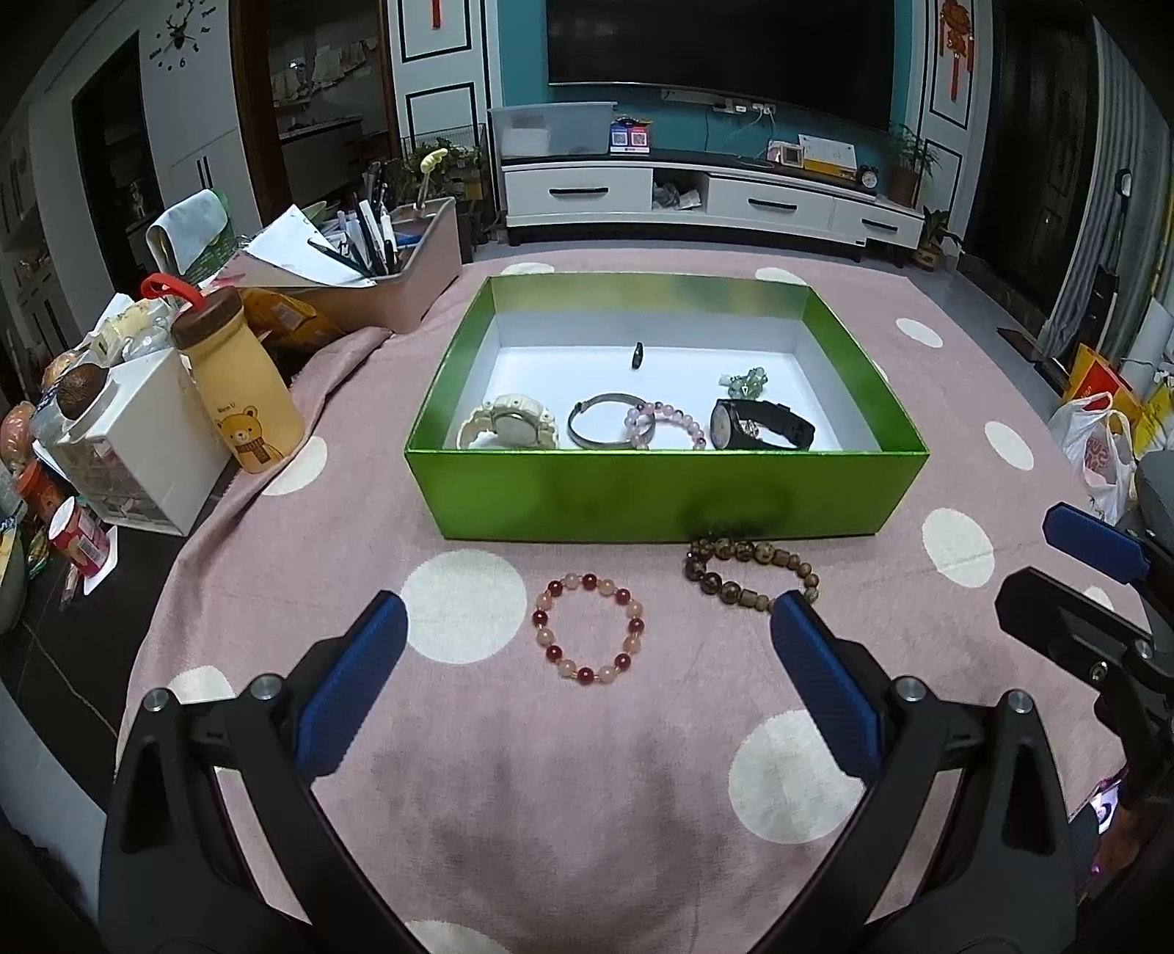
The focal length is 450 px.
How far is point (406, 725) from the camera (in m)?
0.179
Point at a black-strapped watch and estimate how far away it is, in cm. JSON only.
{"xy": [727, 435], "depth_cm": 28.0}
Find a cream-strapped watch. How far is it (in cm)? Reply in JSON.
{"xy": [515, 419], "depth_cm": 27.5}
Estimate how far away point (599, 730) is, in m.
0.181
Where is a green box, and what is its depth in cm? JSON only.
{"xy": [560, 494], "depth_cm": 22.0}
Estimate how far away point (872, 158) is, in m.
1.569
